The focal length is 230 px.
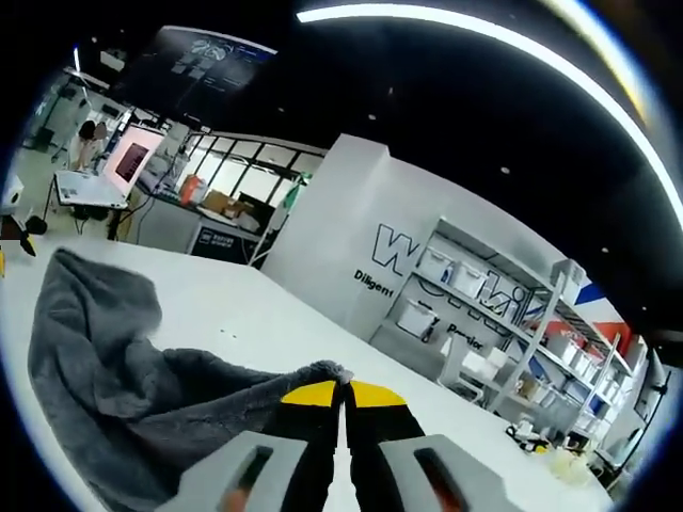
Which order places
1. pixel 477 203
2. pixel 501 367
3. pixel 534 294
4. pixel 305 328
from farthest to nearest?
pixel 477 203, pixel 534 294, pixel 501 367, pixel 305 328

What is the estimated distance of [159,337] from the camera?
0.992 feet

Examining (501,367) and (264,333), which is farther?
(501,367)

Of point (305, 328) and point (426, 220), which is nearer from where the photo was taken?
point (305, 328)

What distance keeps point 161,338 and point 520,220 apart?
11.294 ft

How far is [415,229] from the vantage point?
2509 millimetres

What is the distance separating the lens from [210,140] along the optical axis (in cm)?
427.2

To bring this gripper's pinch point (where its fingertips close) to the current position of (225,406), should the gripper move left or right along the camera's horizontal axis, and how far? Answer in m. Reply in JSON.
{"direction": "left", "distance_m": 0.102}

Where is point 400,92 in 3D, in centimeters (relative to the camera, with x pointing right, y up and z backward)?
(61.1, 193.7, -176.6)

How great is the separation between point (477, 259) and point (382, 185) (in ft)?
4.840

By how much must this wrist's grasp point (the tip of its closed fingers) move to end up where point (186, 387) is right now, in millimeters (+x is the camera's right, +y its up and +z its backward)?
(-209, -89, -77)

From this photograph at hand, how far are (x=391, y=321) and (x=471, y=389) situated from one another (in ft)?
3.343

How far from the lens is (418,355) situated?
2.004 meters

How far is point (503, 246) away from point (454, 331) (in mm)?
1221

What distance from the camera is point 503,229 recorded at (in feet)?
7.473

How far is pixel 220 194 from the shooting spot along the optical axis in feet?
8.263

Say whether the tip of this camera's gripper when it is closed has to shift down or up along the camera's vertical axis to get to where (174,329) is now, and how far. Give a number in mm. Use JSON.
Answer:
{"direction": "down", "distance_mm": 59}

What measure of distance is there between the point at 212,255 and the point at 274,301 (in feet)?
5.789

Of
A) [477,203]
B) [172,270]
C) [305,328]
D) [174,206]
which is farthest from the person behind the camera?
[477,203]

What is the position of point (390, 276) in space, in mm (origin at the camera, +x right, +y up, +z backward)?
(526, -41, -2509)

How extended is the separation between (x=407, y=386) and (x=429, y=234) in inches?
71.27

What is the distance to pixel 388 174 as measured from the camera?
2654 mm

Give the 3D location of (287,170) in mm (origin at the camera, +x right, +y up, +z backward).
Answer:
(-982, 1814, -3570)

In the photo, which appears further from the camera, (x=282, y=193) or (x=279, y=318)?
(x=282, y=193)

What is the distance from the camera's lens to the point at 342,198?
107.53 inches

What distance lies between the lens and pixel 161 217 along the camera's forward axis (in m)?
1.409

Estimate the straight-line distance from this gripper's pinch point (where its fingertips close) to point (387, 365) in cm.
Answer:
75.6
